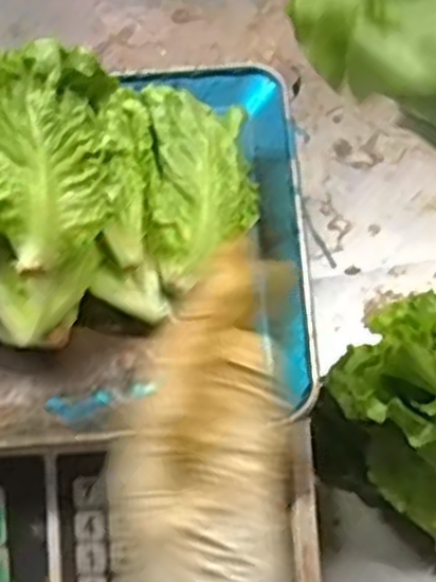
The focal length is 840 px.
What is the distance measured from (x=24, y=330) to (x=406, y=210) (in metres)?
0.30

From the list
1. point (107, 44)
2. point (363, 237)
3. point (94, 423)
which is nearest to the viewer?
point (94, 423)

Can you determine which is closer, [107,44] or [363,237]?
[363,237]

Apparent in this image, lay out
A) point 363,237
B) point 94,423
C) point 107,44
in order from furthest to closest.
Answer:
point 107,44 > point 363,237 > point 94,423

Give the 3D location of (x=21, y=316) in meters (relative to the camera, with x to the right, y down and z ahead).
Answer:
(-0.098, 0.013, 0.415)

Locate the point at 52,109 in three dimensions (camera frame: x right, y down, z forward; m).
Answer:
(-0.080, -0.088, 0.397)

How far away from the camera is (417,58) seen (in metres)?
0.27

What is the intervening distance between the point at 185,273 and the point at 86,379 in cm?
7.7

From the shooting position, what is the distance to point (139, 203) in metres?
0.45

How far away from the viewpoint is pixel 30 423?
16.97 inches

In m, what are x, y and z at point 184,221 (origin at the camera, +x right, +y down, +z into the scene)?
(-0.018, -0.038, 0.448)

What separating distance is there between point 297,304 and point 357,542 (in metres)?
0.15

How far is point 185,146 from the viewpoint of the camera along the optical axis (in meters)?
0.46

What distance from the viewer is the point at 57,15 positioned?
27.26 inches

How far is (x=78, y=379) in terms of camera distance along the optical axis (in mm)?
444

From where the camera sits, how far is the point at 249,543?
0.26 m

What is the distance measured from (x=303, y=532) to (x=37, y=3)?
493 millimetres

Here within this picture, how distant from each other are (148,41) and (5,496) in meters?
0.40

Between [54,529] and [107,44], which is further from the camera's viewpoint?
[107,44]

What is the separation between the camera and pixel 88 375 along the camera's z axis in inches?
17.56

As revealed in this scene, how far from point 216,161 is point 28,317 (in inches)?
5.25

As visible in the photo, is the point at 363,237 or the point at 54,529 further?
the point at 363,237

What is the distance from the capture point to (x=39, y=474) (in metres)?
0.45
